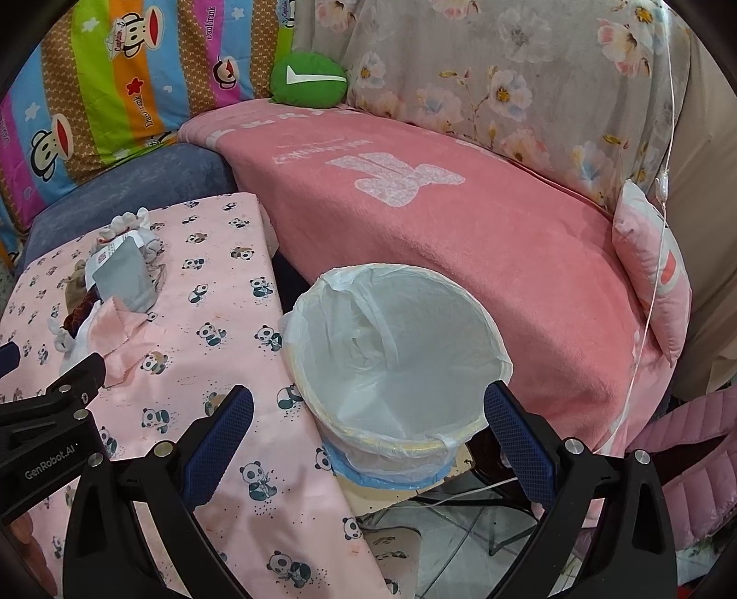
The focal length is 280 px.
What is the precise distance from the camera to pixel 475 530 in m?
0.714

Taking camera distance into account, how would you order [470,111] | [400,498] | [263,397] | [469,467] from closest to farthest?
[263,397], [400,498], [469,467], [470,111]

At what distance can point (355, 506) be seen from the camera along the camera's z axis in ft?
1.235

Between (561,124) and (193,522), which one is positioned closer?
(193,522)

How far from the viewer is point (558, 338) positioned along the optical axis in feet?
1.023

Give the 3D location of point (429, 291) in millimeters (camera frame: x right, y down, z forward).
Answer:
(80, -26, 383)

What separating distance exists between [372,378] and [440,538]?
2.283 feet

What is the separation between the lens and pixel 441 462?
0.848 ft

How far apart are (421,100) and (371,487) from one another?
1.130 metres

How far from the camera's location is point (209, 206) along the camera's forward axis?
1.468ft

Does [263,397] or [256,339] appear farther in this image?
[256,339]

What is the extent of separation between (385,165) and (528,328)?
0.430m

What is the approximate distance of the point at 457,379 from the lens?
1.259 ft

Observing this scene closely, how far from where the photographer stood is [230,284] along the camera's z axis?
0.328 meters

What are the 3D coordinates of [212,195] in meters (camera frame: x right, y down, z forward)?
(-0.467, -0.340, 0.702)

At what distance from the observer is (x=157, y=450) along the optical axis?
60mm

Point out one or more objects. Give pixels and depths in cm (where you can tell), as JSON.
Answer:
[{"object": "white plastic bag", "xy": [396, 350], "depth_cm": 47.8}, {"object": "floral sheet", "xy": [506, 78]}, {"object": "pink blanket", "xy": [483, 240], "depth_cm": 41.1}, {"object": "round wastebasket", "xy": [391, 442], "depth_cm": 21.8}]

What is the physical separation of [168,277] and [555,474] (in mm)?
430
